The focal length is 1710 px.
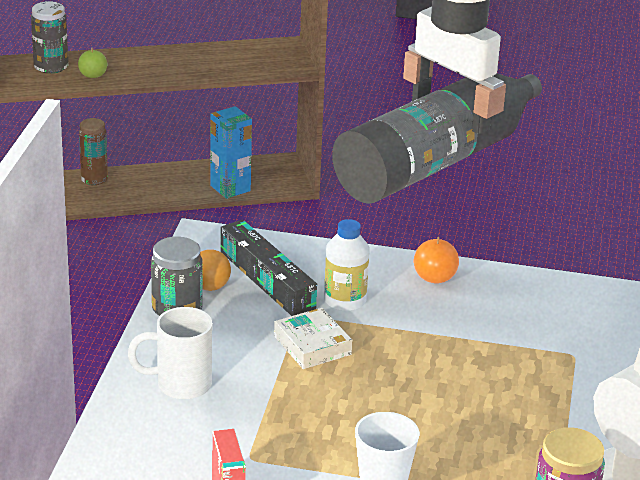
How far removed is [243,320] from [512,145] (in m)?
2.013

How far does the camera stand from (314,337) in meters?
2.225

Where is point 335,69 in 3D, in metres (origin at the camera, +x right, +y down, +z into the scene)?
(0.041, -0.449, 4.504)

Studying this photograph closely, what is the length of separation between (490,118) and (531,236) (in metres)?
1.860

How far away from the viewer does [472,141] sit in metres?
2.027

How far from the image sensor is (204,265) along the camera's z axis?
2.317 metres

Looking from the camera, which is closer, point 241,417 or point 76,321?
point 241,417

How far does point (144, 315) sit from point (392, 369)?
0.346m

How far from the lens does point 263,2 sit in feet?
15.872

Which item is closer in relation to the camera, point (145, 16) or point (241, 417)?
point (241, 417)

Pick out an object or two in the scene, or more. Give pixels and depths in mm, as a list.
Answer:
- ball (215, 269): 2317 mm
- mug (179, 352): 2110 mm

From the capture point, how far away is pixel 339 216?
3888 mm

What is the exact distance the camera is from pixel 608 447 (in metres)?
2.099

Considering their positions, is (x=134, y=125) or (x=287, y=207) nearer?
(x=287, y=207)

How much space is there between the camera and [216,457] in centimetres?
196.3

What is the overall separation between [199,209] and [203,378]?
1768mm

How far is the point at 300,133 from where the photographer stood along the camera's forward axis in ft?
13.237

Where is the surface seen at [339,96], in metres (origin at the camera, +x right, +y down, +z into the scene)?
(0.050, -0.367, 4.378)
